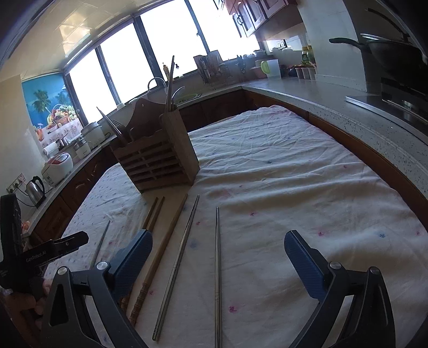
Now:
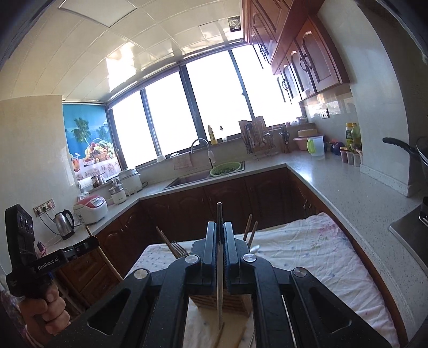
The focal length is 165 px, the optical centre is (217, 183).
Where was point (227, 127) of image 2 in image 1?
[183, 65]
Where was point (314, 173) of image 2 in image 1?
[270, 85]
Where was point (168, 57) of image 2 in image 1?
[122, 12]
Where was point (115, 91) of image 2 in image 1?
[71, 56]
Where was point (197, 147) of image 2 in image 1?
[154, 88]
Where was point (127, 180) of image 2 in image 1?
[90, 133]
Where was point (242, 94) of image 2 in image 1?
[197, 34]
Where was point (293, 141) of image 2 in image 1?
[250, 70]
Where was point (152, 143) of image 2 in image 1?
[111, 94]
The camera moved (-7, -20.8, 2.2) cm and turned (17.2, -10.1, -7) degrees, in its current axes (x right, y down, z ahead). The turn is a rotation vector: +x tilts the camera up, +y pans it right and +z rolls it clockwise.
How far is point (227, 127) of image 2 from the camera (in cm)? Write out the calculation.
Same point in image 1: (183, 65)
Lens distortion: too large to triangulate
Depth by eye ≈ 191.5 cm
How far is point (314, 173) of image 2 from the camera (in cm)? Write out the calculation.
Same point in image 1: (270, 85)
Lens distortion: too large to triangulate
Depth by eye ≈ 82.7 cm
